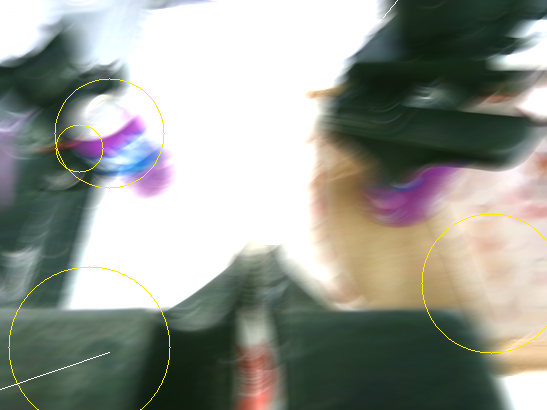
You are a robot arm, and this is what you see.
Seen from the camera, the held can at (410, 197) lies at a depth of 25 centimeters.
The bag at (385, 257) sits 34 centimeters from the camera.
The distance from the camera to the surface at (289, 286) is 9 centimeters.
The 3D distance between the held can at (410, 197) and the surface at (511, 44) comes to 14 centimeters.
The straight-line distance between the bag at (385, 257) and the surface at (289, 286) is 27 centimeters.
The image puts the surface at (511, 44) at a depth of 12 centimeters.
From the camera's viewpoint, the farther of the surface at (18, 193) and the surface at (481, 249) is the surface at (18, 193).
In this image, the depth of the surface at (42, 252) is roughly 38 centimeters.
